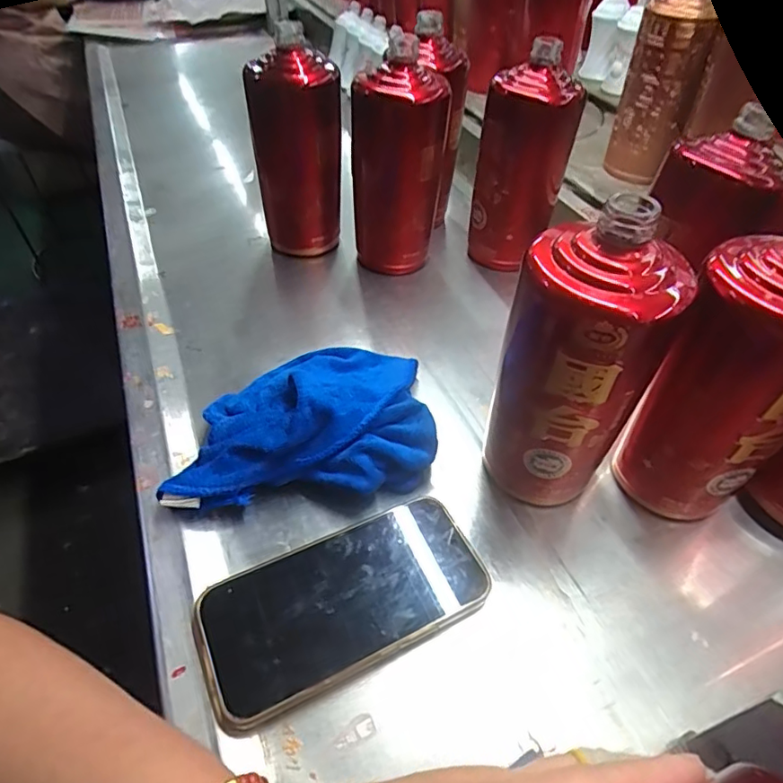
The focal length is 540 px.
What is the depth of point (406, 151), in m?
0.488
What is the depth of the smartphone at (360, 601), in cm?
30.8
